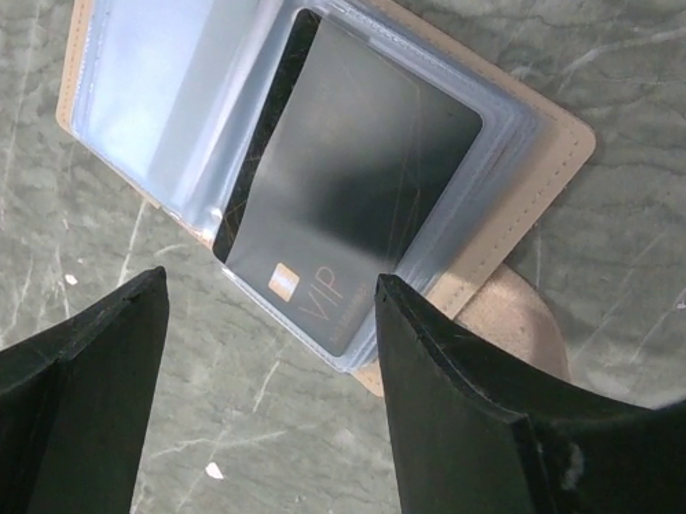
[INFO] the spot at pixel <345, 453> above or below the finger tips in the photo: below
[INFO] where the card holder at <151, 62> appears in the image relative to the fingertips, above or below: above
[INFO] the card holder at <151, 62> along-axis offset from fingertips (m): 0.074
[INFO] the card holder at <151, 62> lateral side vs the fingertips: left
